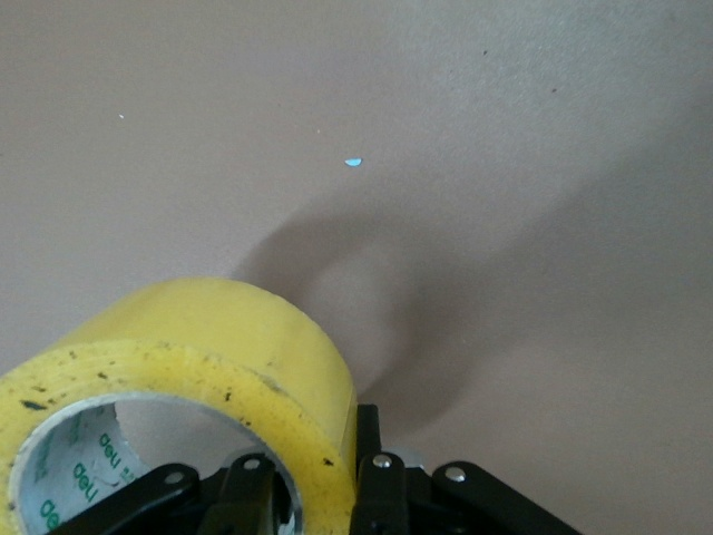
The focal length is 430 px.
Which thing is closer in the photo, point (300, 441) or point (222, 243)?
point (300, 441)

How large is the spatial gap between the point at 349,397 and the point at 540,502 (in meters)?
0.139

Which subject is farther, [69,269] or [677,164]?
[69,269]

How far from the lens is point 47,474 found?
12.4 centimetres

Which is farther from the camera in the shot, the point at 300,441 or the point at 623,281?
the point at 623,281

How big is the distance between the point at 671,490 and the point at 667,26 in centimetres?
20.9

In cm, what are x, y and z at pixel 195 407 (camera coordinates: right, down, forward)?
(-4.1, 3.4, 10.7)

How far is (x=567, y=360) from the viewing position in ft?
0.664

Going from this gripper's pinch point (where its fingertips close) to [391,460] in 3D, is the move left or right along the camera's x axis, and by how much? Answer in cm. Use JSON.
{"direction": "right", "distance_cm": 2.0}

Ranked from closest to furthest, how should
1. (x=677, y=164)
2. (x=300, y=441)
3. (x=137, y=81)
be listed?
(x=300, y=441) → (x=677, y=164) → (x=137, y=81)

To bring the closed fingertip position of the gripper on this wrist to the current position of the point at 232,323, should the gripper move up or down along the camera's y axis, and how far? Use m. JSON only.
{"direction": "up", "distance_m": 0.045}

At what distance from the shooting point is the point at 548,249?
0.645 ft

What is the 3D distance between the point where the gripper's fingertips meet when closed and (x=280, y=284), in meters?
0.080

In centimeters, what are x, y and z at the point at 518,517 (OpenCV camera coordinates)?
(3.5, 5.4, 9.2)

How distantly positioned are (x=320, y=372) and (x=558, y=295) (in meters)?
0.127

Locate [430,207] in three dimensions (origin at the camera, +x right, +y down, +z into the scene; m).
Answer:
(0.033, -0.029, 0.202)

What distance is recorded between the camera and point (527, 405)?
20.8cm

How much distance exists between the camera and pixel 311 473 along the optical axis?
0.367 ft

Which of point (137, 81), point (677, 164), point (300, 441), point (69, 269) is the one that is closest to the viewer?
point (300, 441)

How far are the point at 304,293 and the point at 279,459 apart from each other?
113 mm

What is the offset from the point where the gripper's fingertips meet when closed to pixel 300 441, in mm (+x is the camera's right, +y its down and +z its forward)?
(-4, -16, -55)

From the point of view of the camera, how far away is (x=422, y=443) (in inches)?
8.63

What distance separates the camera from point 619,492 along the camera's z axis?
207mm

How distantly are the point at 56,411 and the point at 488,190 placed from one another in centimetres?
17.7

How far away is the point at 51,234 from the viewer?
0.233m

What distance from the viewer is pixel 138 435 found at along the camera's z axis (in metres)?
0.249

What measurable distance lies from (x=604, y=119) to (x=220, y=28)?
18.0 centimetres
